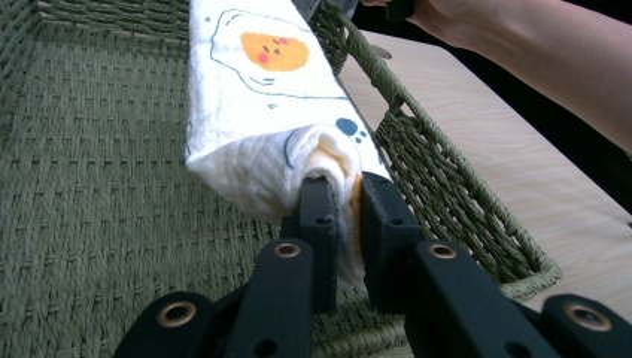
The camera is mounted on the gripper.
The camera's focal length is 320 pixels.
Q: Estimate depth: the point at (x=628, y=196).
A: The point at (x=628, y=196) sits about 115.8 centimetres away.
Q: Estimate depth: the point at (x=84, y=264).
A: The point at (x=84, y=264) sits about 19.0 centimetres away.
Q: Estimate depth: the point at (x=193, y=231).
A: The point at (x=193, y=231) sits about 22.9 centimetres away.
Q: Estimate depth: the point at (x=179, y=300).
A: The point at (x=179, y=300) sits about 6.0 centimetres away.
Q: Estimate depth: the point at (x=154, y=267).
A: The point at (x=154, y=267) sits about 20.4 centimetres away.
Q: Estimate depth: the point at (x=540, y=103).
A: The point at (x=540, y=103) sits about 130.9 centimetres away.
